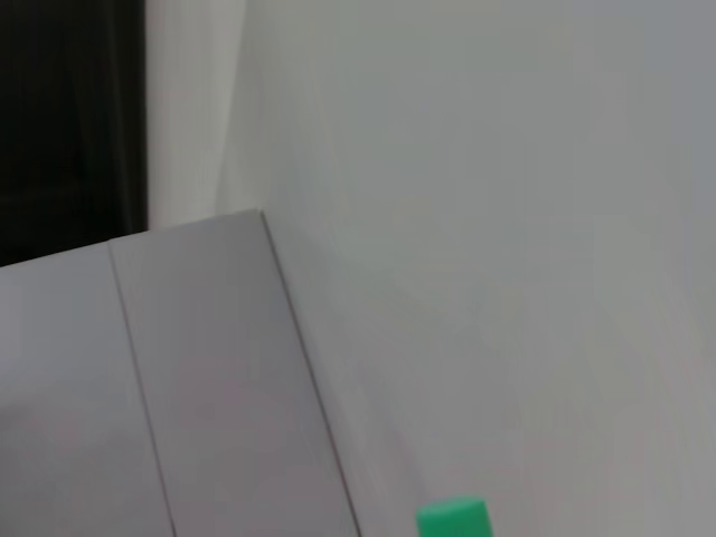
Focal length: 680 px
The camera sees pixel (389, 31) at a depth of 56 centimetres.
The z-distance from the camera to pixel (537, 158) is 43 centimetres.
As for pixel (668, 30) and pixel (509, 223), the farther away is pixel (509, 223).
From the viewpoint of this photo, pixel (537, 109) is 42 centimetres away.
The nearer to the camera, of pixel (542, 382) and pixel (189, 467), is pixel (542, 382).
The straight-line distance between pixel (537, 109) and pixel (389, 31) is 19 centimetres.
